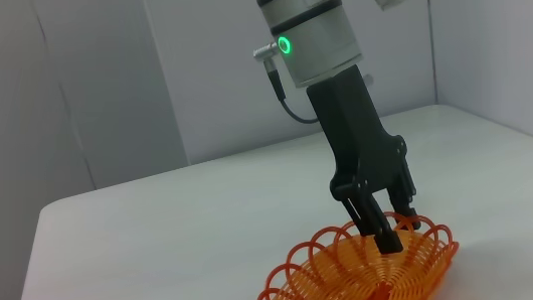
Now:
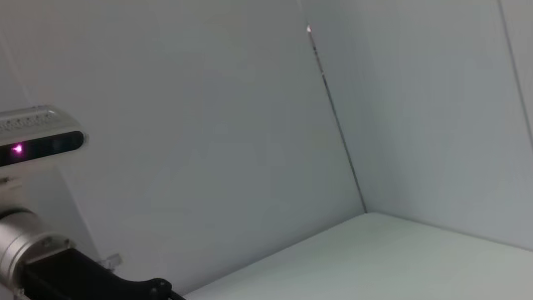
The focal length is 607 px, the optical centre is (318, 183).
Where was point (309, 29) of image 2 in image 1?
out of view
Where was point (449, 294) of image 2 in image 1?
[512, 192]
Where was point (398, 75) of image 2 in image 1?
out of view
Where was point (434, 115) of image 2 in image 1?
out of view
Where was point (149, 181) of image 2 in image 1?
[229, 31]
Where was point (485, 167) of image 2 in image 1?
out of view
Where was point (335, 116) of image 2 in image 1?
out of view
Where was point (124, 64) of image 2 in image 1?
out of view
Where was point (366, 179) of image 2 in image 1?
[445, 69]
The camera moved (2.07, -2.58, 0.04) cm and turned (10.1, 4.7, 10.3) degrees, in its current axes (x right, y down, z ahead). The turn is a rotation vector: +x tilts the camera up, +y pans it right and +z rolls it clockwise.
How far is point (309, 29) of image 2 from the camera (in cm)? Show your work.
In image 1: out of view, so can't triangulate
Estimated depth ≈ 89.0 cm
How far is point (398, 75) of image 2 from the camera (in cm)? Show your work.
In image 1: out of view, so can't triangulate
Estimated depth ≈ 73.7 cm
